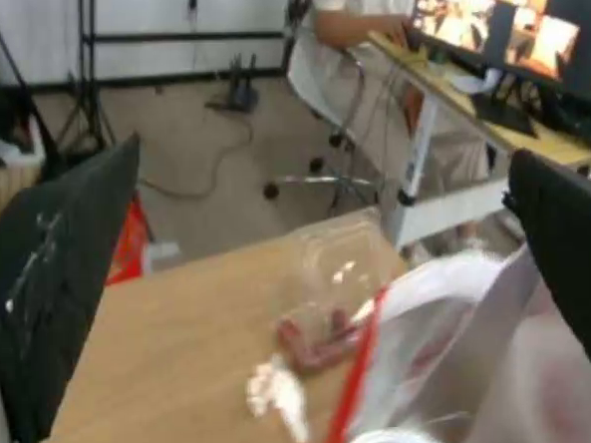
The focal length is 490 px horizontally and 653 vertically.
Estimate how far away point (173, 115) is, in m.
2.797
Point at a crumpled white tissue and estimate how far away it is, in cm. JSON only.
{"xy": [277, 393], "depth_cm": 55.8}
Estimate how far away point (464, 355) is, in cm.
34.0
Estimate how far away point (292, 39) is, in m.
2.140
